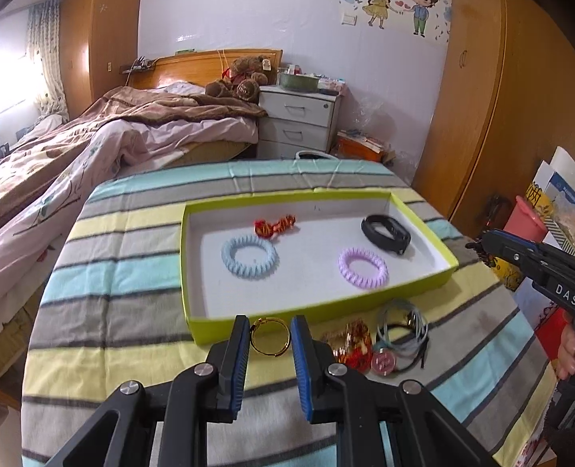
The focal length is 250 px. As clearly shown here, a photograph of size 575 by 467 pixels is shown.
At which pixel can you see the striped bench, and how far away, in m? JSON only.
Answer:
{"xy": [115, 299], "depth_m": 0.176}

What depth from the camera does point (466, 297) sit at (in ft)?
0.771

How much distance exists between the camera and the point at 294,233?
0.278m

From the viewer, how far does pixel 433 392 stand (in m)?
0.145

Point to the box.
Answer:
(251, 326)

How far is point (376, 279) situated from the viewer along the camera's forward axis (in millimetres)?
230

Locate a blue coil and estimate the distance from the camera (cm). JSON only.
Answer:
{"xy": [250, 256], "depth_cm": 24.2}

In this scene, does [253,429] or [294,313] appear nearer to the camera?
[253,429]

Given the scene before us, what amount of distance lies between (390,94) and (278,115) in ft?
2.595

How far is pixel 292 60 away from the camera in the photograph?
1.392 metres

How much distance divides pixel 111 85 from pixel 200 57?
35.12 inches

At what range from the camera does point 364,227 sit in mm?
292

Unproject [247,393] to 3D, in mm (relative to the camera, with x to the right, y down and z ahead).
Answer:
(-26, 108, 140)

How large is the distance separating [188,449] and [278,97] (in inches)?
52.28

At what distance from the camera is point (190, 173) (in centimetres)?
37.7

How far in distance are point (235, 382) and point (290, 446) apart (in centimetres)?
9.9

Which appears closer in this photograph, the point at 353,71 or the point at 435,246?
the point at 435,246

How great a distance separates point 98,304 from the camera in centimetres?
16.6

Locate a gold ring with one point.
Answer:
[270, 336]

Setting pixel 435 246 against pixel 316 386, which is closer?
pixel 316 386

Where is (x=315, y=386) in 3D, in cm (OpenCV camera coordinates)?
(1.0, 4.8, 6.7)
